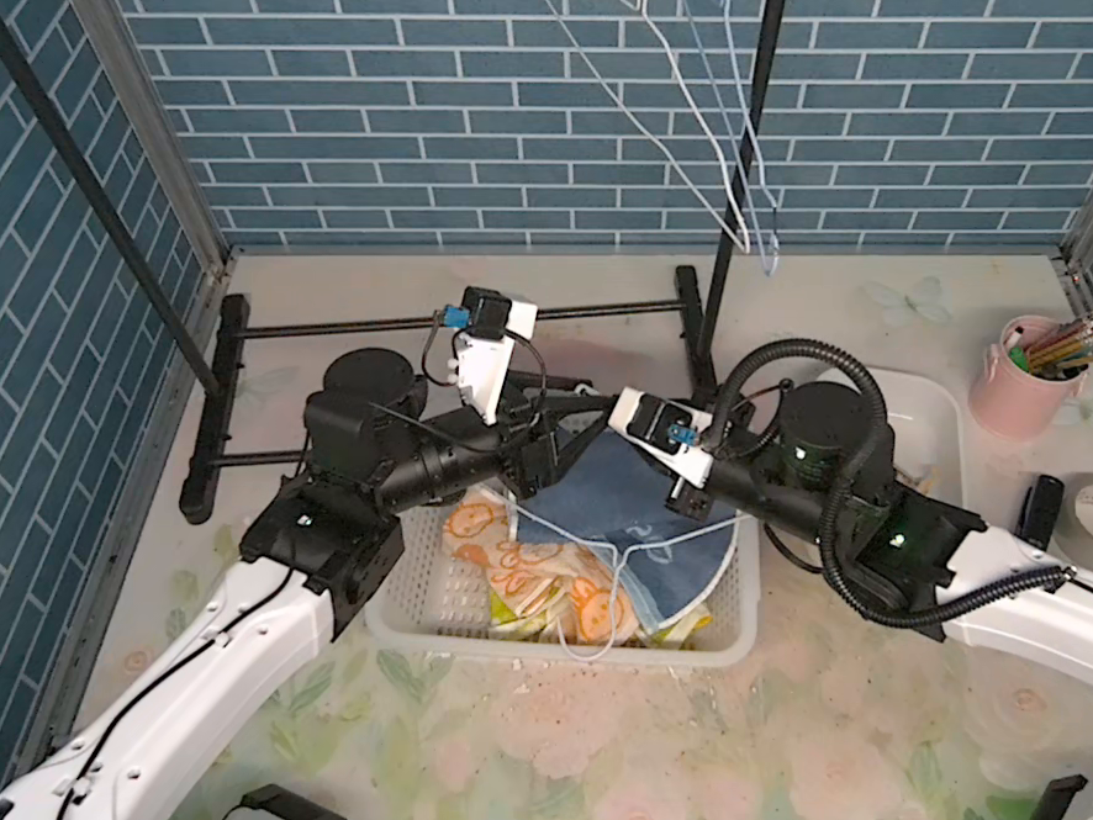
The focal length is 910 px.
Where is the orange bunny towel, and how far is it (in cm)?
(582, 592), 82.5 cm
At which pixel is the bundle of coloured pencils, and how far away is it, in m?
(1080, 342), 0.933 m
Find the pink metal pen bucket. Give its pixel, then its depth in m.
(1019, 405), 1.018 m
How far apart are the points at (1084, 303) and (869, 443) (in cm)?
85.4
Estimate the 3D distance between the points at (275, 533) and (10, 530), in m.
0.45
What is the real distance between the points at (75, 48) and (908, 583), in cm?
97.2
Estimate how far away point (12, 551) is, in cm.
85.6
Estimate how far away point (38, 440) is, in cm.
89.3
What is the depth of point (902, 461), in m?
1.02
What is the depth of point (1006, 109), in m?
1.10
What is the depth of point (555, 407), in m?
0.65
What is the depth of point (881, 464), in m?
0.57
